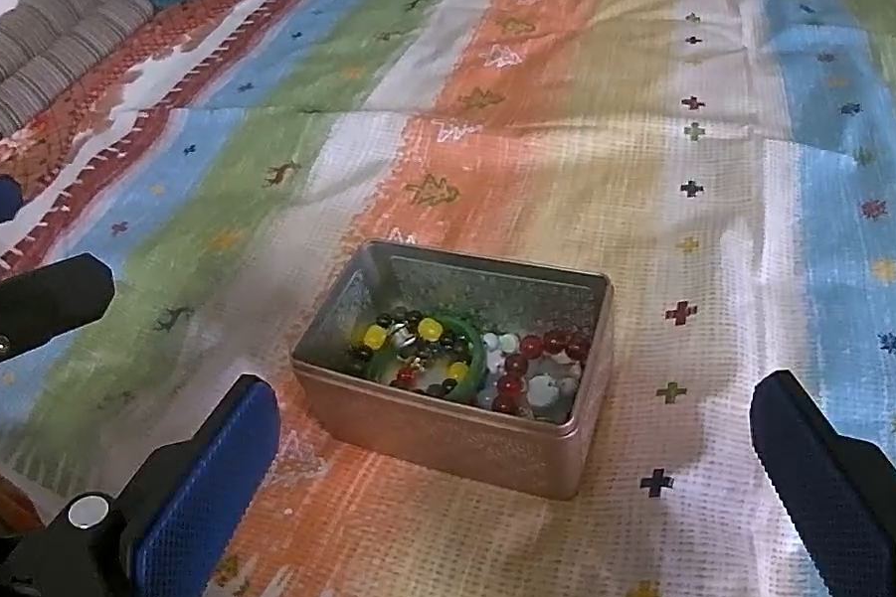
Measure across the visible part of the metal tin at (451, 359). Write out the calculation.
Actual size ~ 11.1 cm
Edge pixels: (426, 465), (477, 257)
Size in pixels = sqrt((477 - 426)**2 + (465 - 257)**2) = 214 px
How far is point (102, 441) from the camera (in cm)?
29.2
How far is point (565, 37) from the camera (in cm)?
61.1
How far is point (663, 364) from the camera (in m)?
0.326
